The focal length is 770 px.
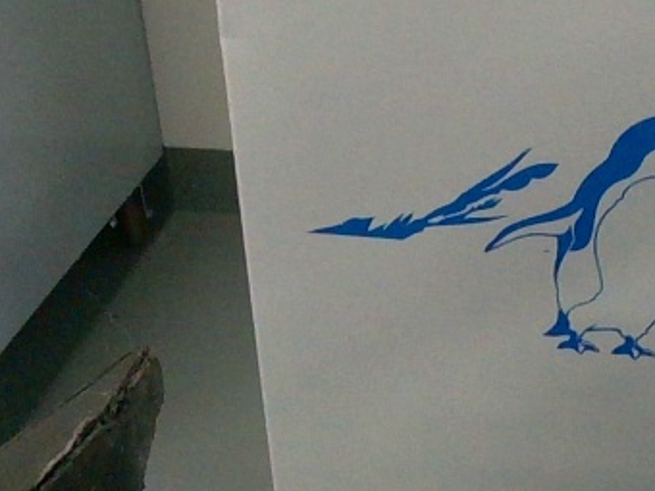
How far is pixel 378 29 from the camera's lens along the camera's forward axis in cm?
30.6

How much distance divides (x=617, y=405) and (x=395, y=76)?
0.659 feet

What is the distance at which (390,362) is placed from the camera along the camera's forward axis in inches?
15.73

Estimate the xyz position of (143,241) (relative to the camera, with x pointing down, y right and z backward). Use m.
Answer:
(-0.005, -0.226, -0.979)

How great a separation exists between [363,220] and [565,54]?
0.387 feet

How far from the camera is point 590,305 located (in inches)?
13.78

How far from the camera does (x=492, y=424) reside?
15.88 inches

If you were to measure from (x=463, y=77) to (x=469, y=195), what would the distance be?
0.178ft

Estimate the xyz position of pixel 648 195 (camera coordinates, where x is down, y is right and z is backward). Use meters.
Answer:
(-0.021, 0.135, -0.313)

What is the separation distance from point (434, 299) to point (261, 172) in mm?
103

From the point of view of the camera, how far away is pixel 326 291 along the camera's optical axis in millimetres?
385

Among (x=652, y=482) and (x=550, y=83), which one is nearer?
(x=550, y=83)

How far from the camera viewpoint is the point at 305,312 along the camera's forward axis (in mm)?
396

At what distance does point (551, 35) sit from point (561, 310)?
0.133 metres

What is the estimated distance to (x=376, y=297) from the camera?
0.379 meters

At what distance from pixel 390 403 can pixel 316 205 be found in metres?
0.124

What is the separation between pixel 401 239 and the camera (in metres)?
0.357

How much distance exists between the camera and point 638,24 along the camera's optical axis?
0.279 metres

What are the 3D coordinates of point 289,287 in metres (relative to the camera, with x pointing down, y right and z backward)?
(0.021, -0.018, -0.389)
